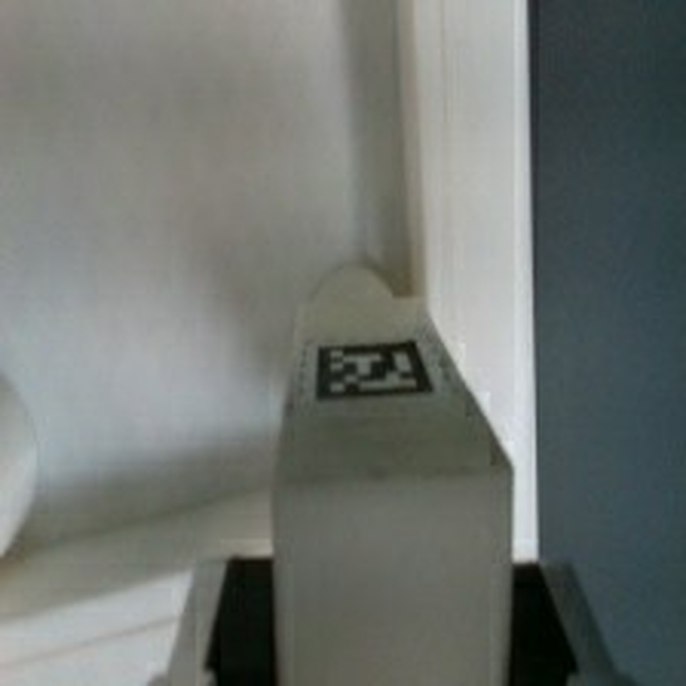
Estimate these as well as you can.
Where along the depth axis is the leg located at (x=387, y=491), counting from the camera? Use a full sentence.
In this image, the depth of the leg located at (x=387, y=491) is roughly 59mm.

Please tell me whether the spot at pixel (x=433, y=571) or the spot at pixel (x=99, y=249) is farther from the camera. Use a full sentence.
Checking the spot at pixel (x=433, y=571) against the spot at pixel (x=99, y=249), the farther from the camera turns out to be the spot at pixel (x=99, y=249).

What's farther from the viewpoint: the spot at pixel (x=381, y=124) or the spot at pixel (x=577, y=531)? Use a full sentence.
As for the spot at pixel (x=381, y=124) and the spot at pixel (x=577, y=531), the farther away is the spot at pixel (x=577, y=531).

